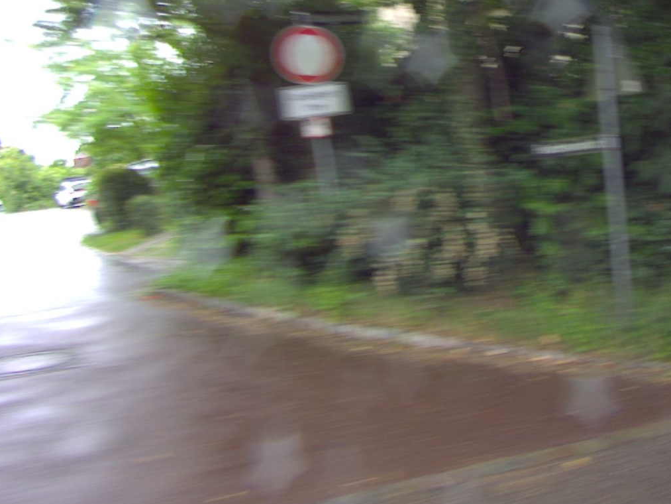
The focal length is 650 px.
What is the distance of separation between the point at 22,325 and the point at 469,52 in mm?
5282

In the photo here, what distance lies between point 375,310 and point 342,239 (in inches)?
30.0

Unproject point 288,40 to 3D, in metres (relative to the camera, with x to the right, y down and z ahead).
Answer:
(-0.48, -2.13, 6.90)

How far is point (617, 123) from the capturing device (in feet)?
20.8

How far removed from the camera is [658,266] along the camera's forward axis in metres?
6.43

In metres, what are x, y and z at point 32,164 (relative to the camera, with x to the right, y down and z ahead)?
(-24.57, -7.15, 59.05)

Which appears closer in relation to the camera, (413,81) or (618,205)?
(618,205)

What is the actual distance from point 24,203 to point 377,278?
56.5 meters

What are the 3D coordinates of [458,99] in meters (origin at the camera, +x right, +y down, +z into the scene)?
(1.22, -1.46, 6.33)

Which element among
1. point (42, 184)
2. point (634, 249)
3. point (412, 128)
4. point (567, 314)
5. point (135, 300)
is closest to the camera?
point (567, 314)

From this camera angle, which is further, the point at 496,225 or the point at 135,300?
the point at 135,300

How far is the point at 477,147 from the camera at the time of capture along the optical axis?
6.51m

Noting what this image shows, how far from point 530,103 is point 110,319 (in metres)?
4.84

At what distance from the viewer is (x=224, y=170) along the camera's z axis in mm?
9191

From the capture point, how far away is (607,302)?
242 inches

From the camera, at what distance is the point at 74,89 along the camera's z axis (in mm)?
15991

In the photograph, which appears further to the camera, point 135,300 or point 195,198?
point 195,198

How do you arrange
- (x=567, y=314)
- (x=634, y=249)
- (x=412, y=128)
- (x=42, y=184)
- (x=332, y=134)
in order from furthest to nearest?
(x=42, y=184) → (x=332, y=134) → (x=412, y=128) → (x=634, y=249) → (x=567, y=314)

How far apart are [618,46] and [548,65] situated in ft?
2.49

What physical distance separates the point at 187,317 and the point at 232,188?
2.17 m

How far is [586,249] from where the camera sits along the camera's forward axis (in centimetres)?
660

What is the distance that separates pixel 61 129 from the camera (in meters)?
15.1

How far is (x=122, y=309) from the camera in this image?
24.8 ft
